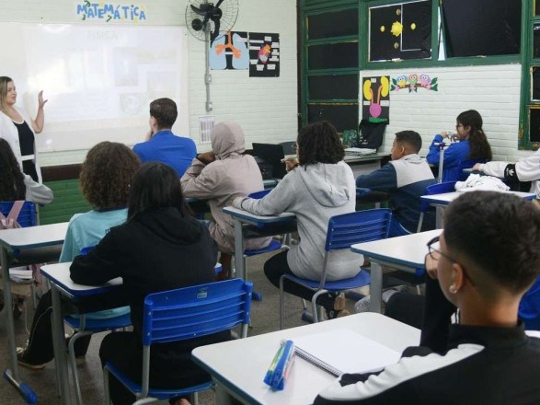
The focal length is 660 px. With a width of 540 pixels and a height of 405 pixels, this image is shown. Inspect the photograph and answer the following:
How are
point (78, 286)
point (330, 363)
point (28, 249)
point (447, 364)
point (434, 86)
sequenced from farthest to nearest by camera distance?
point (434, 86), point (28, 249), point (78, 286), point (330, 363), point (447, 364)

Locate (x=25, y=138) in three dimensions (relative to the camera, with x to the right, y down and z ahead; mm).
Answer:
(-2088, -546, 5671)

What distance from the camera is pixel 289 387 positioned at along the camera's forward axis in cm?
156

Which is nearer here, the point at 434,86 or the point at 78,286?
the point at 78,286

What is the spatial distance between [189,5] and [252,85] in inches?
43.6

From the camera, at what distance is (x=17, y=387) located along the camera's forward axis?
3.33 m

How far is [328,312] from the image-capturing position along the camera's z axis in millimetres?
3663

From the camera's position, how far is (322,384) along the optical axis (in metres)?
1.58

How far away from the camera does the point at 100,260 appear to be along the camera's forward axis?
93.1 inches

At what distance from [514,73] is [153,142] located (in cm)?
308

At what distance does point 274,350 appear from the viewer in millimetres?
1784

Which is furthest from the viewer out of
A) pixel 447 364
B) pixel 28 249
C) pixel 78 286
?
pixel 28 249

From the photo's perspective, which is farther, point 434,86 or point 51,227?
point 434,86

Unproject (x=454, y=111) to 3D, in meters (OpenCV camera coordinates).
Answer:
(1.72, -0.84, 6.11)

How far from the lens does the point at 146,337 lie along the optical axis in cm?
222

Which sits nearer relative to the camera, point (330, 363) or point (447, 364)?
point (447, 364)

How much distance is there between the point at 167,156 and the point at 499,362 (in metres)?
3.74

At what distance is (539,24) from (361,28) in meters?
2.04

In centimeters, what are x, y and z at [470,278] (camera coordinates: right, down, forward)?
(38, 14, 123)

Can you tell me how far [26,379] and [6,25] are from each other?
11.6 feet

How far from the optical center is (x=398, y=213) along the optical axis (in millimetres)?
4512

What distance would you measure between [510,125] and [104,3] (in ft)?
12.8

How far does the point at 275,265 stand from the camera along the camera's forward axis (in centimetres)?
371
